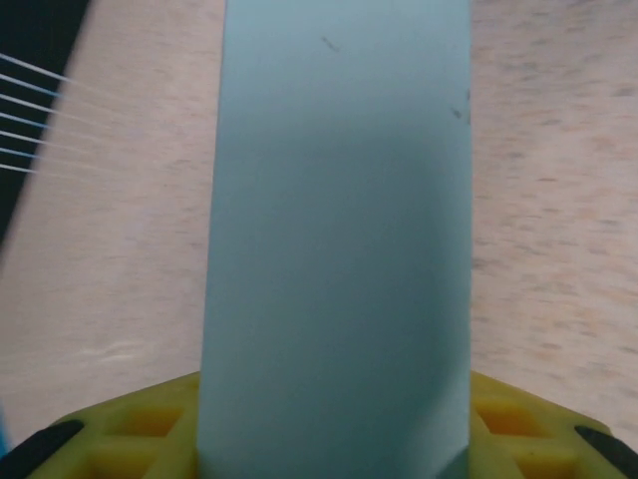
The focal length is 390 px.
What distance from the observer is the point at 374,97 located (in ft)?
0.199

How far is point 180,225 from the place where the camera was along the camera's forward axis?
275 millimetres

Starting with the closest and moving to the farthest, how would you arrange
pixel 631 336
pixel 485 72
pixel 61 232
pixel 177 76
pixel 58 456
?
pixel 58 456 < pixel 631 336 < pixel 485 72 < pixel 177 76 < pixel 61 232

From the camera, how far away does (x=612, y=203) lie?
139 mm

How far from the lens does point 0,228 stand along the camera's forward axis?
44.3 cm

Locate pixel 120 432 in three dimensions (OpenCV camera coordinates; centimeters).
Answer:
(-3.2, 3.1, 6.2)

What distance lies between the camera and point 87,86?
364 mm

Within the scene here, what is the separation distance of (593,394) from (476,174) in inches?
3.71

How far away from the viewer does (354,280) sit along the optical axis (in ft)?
0.191

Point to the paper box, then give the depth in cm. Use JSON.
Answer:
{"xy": [334, 230], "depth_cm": 5.9}

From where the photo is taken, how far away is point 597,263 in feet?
0.463

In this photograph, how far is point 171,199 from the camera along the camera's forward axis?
0.282 meters

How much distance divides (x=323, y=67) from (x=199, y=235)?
218 millimetres

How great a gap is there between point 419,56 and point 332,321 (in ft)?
0.143

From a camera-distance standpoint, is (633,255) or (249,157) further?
(633,255)

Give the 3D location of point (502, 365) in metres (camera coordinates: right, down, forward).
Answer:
(0.075, 0.051, 0.156)

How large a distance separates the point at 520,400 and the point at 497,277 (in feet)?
0.320

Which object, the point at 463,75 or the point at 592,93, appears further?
the point at 592,93
